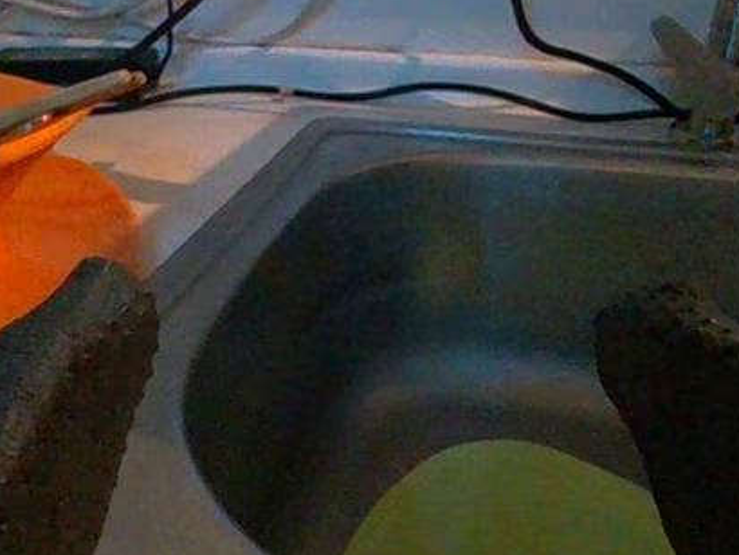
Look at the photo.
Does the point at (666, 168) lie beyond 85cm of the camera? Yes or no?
No
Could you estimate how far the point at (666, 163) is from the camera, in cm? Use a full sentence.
Measured from the camera, the point at (666, 163) is 44.9cm away.
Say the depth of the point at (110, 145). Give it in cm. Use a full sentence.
The distance between the lens and the point at (110, 145) is 45.3cm.
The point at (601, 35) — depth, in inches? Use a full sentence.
From where the picture was taken, the point at (601, 35) is about 19.4in away.
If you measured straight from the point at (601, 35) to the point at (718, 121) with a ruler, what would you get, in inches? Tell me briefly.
Straight-line distance, the point at (601, 35) to the point at (718, 121): 3.8in.
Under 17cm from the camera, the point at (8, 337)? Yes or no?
Yes
